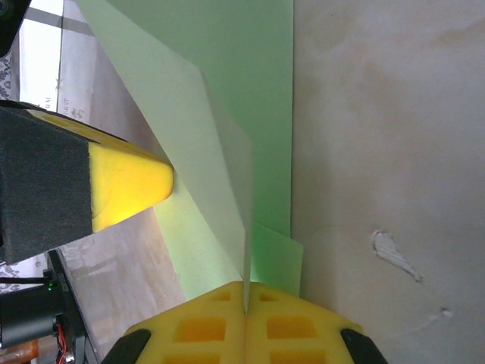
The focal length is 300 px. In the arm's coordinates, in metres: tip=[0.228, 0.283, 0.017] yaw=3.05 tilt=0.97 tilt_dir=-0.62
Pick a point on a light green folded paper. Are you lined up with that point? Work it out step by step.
Light green folded paper: pixel (258, 91)
Where the gripper would land if lowered straight down: (263, 291)
Offset right in the image ≈ -0.001 m
Offset up in the image ≈ 0.066 m
Image right, in the arm's axes = (cos(yaw), sin(yaw)) = (cos(3.05), sin(3.05)) = (-0.996, 0.091)
Image up, in the arm's axes = (-sin(yaw), cos(yaw)) = (-0.091, -0.996)
Move = offset right * image right + offset up * image up = -0.001 * (-0.996, 0.091) + 0.066 * (-0.091, -0.996) = (-0.005, -0.066) m
Goal = tip + move = (0.228, 0.283) + (-0.005, -0.066) = (0.223, 0.217) m
Distance to move = sqrt((-0.005)^2 + (-0.066)^2) = 0.066 m
Lined up (within 0.02 m)? 0.066 >= 0.02, so no
